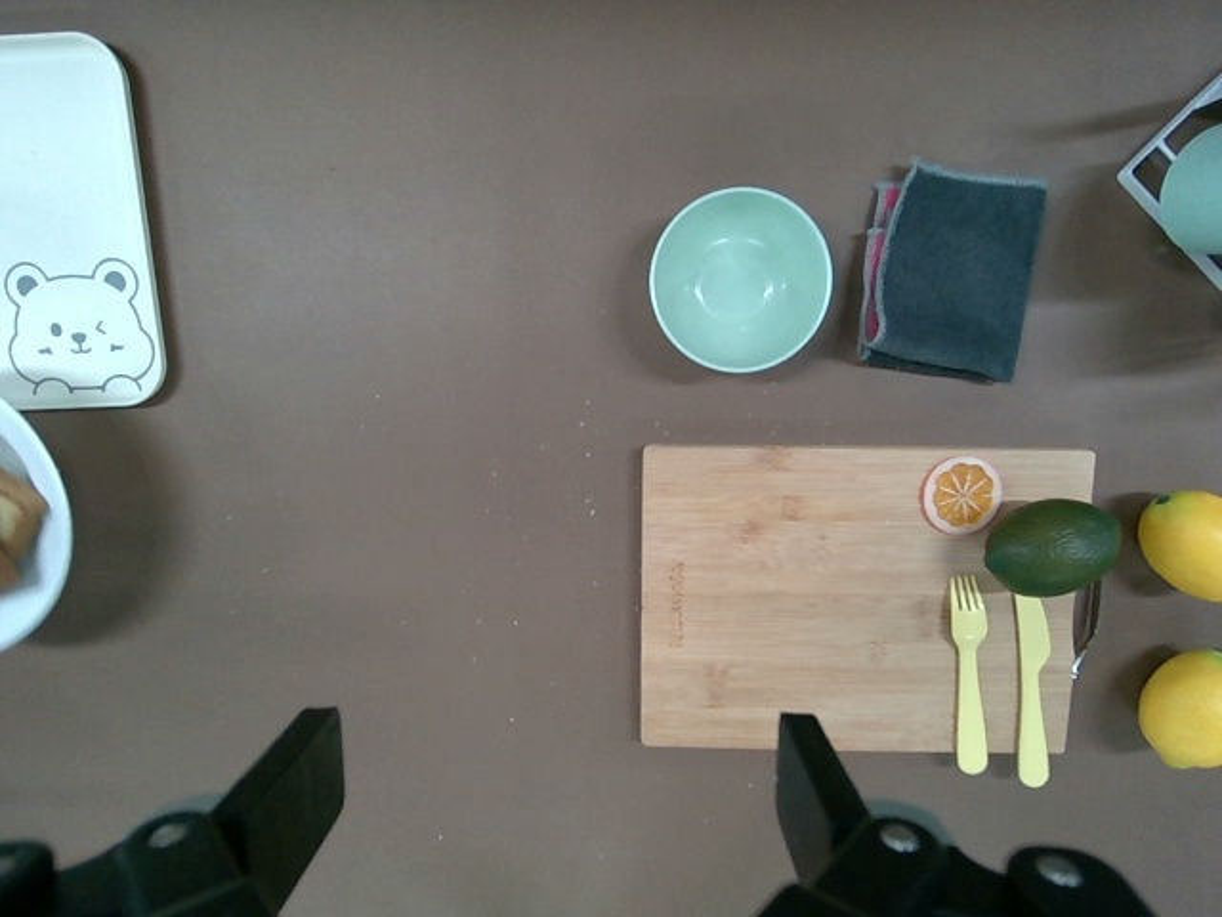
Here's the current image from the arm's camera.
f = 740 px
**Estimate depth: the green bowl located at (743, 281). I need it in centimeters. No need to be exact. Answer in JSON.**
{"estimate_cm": 53}

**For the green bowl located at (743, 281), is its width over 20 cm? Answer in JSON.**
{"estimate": false}

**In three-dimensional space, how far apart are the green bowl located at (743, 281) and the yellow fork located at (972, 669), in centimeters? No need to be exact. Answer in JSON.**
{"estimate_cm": 34}

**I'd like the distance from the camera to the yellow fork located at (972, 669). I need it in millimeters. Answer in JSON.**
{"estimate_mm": 556}

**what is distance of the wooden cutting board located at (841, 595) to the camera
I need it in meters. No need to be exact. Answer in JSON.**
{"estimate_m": 0.56}

